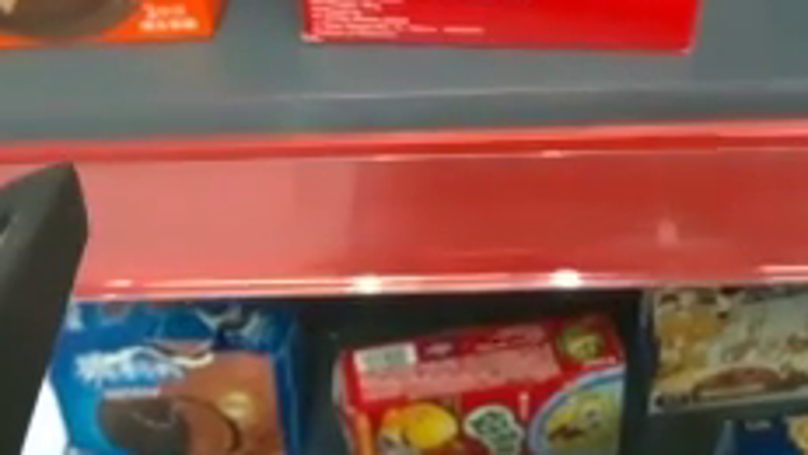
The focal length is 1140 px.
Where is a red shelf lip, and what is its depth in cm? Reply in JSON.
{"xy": [603, 208], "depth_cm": 28.3}
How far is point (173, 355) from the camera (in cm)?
60.8
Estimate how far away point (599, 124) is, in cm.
27.9
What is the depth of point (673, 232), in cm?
28.6
